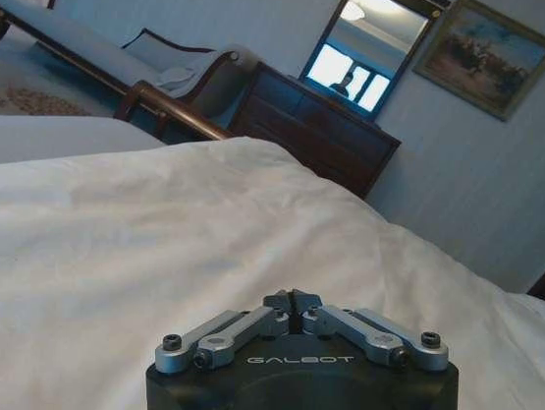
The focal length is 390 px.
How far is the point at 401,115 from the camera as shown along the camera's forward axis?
3.11 metres

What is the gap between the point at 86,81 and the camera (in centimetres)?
336.7

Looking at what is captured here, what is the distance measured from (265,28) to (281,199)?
274.2 centimetres

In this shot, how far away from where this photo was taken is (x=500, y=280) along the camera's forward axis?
3.17 m

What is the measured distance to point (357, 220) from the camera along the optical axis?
0.99 metres

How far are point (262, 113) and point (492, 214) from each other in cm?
199.5

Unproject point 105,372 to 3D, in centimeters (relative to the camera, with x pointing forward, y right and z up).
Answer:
(25.5, -11.2, -11.2)

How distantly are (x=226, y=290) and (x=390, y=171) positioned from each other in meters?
3.00

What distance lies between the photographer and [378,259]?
783 mm

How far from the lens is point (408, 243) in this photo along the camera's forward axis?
1.11 metres

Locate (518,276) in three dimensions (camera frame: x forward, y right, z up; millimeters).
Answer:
(3142, 2006, -585)

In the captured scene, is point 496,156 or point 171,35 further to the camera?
point 171,35

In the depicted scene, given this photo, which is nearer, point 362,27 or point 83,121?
point 83,121

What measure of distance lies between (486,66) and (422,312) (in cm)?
288.1

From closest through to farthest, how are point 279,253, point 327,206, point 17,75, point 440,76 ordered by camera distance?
point 279,253 < point 327,206 < point 17,75 < point 440,76

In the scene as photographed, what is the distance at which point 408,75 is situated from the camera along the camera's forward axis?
3.04 metres

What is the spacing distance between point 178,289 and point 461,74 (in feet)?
10.46

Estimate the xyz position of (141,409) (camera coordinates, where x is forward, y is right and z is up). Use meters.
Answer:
(0.242, -0.083, -0.131)

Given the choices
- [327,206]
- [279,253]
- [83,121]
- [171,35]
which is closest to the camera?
[279,253]

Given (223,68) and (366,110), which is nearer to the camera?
(223,68)

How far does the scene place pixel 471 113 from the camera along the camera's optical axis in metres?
3.00

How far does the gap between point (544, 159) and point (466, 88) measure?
2.616ft

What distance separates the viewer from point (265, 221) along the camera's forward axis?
2.184 ft
